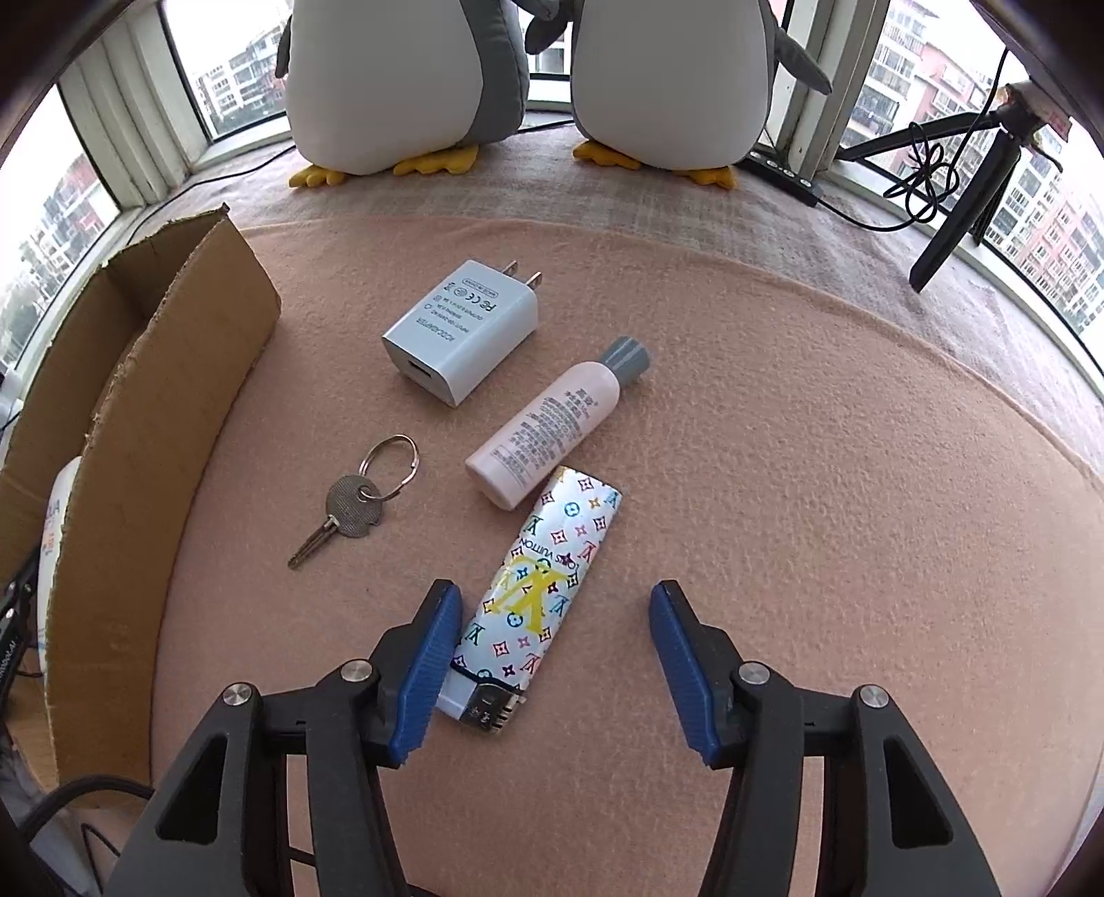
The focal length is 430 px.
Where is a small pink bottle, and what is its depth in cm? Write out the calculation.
Position in the image: (553, 428)
Edges: (539, 394), (582, 440)
Size in pixels = √((582 - 539)² + (440 - 394)²) = 63 px
Actual size ≈ 1.9 cm
Depth = focal length × actual size / size in pixels = 430 × 1.9 / 63 = 13.0 cm
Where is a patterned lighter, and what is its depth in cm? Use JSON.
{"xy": [546, 546], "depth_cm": 11.6}
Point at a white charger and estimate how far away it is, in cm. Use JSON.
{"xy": [463, 332], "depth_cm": 13.2}
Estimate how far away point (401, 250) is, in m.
0.181
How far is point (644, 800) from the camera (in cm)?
10.1
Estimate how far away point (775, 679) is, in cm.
7.1
